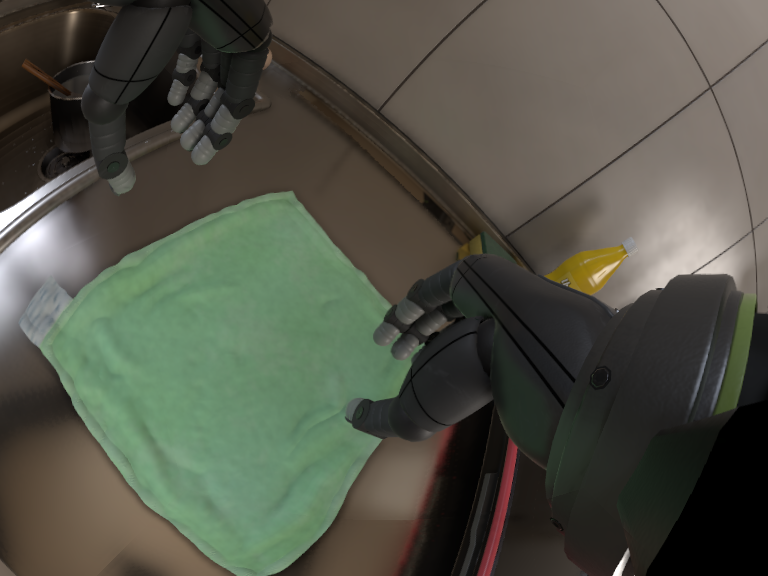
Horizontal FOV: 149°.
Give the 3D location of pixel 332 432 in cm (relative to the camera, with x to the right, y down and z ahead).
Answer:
(-3.4, 9.5, 17.7)

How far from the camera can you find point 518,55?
0.948 feet

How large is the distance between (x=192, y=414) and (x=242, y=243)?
0.13m

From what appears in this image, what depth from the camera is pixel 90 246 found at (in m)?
0.13

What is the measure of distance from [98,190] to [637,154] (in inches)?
25.04

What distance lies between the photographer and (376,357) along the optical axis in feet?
0.77

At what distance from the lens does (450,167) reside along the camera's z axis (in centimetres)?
43.6

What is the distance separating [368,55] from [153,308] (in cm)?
44.0

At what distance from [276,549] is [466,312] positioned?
6.68 inches

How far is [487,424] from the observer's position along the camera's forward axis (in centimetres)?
28.3

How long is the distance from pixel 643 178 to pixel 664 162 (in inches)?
1.98

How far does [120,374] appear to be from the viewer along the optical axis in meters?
0.11

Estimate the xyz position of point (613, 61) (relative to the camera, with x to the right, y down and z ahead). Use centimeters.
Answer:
(31.9, -31.5, 23.4)

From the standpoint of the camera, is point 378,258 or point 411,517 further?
point 378,258

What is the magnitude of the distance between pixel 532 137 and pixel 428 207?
196mm

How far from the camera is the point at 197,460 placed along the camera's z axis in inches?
4.72

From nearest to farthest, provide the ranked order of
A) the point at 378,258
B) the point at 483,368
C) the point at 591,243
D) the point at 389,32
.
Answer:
the point at 483,368, the point at 378,258, the point at 389,32, the point at 591,243

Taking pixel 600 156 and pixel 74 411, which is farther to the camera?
pixel 600 156

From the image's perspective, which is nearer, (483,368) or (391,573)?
(483,368)

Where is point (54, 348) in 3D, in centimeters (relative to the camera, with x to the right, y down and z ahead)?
(-18.2, 3.3, 8.7)

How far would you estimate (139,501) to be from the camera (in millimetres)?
88

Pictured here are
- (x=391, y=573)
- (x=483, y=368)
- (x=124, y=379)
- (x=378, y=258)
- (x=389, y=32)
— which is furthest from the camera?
(x=389, y=32)

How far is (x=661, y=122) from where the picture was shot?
250 mm
